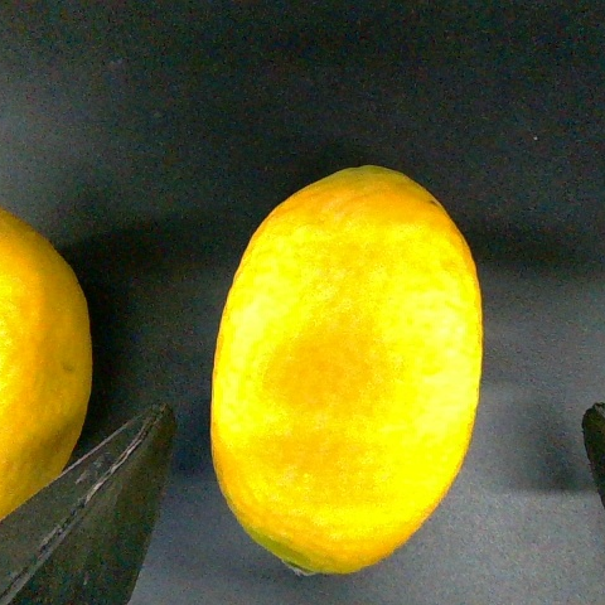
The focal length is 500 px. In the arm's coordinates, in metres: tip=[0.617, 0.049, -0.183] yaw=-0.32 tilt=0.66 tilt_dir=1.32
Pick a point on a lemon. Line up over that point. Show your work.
Lemon: at (347, 366)
Going straight down, the gripper lands at: (373, 421)
Offset right in the image ≈ -0.005 m
Offset up in the image ≈ 0.011 m
Image right, in the arm's axes = (cos(yaw), sin(yaw)) = (cos(-0.32), sin(-0.32)) = (0.949, -0.315)
Image up, in the arm's axes = (-sin(yaw), cos(yaw)) = (0.315, 0.949)
Move = offset right × image right + offset up × image up = -0.005 × (0.949, -0.315) + 0.011 × (0.315, 0.949) = (-0.001, 0.012) m
Target = tip + move = (0.617, 0.049) + (-0.001, 0.012) = (0.616, 0.061) m
Length of the move = √((-0.001)² + 0.012²) = 0.012 m
Lined up before the move (within 0.02 m)? 0.012 < 0.02, so yes
